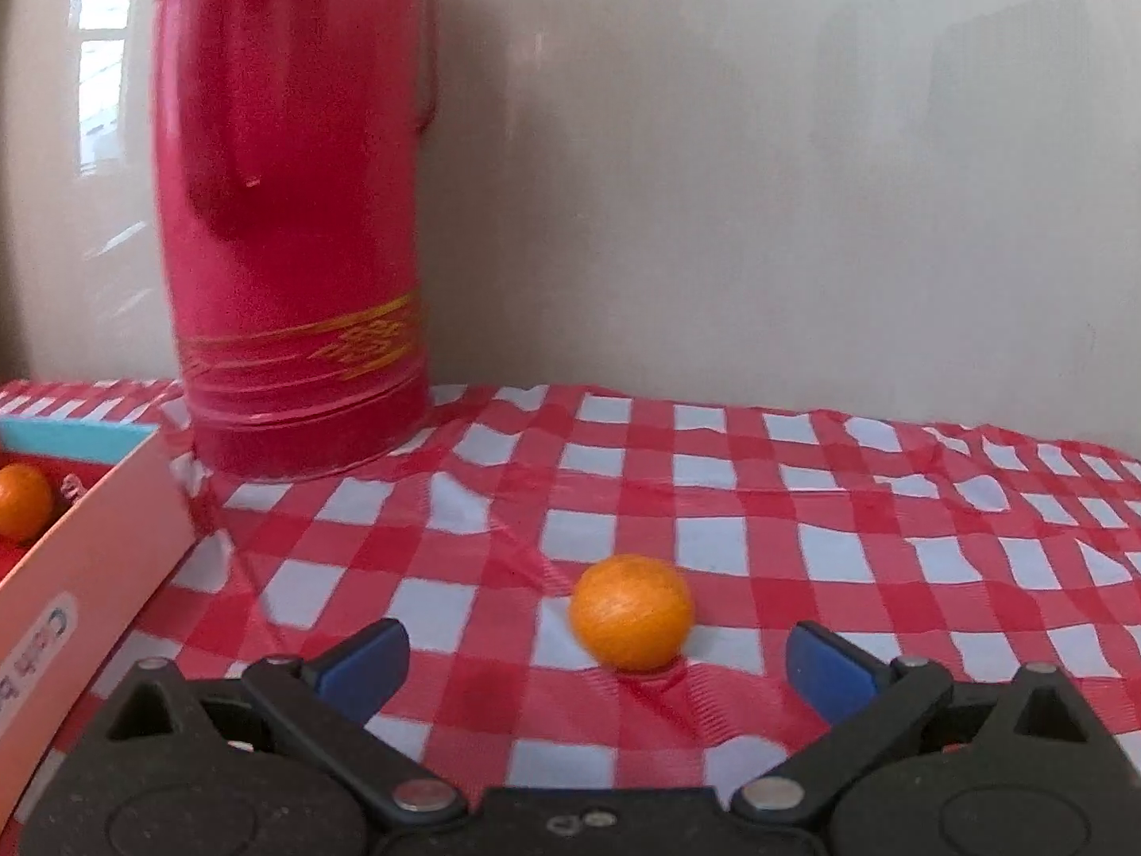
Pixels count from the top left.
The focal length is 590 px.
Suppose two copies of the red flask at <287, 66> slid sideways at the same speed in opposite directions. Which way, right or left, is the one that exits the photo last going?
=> Right
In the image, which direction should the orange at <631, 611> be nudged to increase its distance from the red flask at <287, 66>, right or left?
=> Right
